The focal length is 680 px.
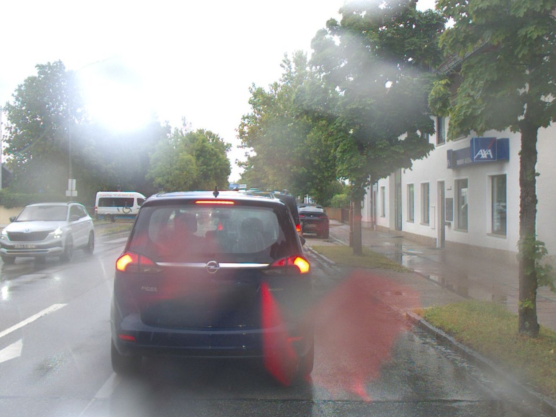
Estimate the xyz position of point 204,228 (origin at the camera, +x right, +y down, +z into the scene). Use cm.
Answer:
(-60, 16, 551)

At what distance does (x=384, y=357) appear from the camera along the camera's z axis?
62.8ft

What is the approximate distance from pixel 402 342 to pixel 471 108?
267 cm

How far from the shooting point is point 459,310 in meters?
9.67

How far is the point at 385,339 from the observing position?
8.04m

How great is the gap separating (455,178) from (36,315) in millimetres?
16941

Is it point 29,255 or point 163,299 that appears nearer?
point 163,299

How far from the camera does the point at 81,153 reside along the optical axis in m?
47.3

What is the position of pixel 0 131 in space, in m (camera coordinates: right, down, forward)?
(-17.14, -4.54, 41.86)

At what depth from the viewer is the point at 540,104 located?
7053 mm

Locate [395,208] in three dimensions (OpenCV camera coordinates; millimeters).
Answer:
(6200, -9, 36129)

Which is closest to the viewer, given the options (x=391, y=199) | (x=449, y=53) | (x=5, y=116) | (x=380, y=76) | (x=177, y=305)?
(x=177, y=305)

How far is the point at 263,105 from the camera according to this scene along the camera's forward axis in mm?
45936

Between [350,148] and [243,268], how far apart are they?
13.9m

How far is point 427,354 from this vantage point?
725cm

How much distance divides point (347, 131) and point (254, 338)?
56.5 feet

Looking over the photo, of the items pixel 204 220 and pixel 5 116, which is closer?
pixel 204 220

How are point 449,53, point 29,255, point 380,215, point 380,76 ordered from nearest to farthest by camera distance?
point 449,53
point 29,255
point 380,76
point 380,215

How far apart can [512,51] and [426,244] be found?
20712 millimetres

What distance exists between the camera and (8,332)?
8.13 meters

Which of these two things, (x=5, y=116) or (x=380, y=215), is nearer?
(x=380, y=215)

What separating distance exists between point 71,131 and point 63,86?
15.2 feet

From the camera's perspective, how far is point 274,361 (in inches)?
214
